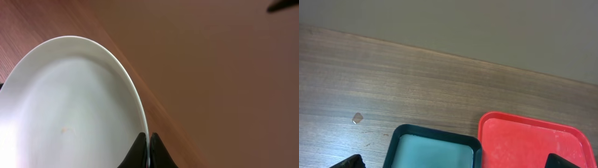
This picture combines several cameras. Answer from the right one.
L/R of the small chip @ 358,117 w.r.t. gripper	left
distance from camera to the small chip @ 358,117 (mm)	408
